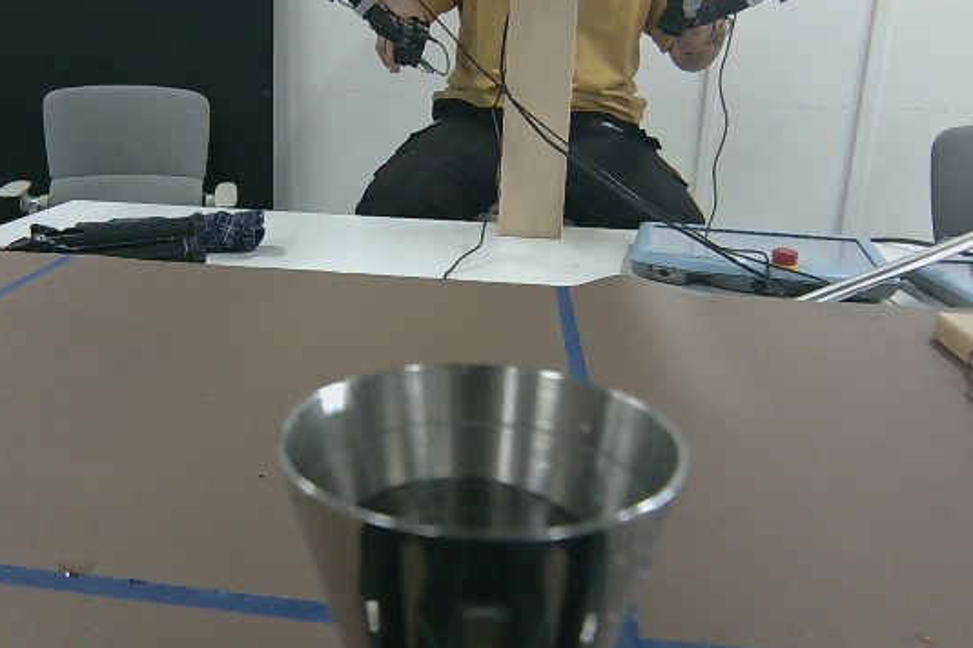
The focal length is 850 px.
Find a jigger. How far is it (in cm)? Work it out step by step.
Position in the image: (432, 572)
Opposite edges: (299, 522), (660, 522)
Size in the image = 660 − 299 = 361 px
True size ≈ 8.4 cm
Depth = focal length × true size ÷ size in the image = 850 × 8.4 ÷ 361 = 19.8 cm
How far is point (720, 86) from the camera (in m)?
2.332
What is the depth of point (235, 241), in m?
1.117
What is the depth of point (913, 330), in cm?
57.0
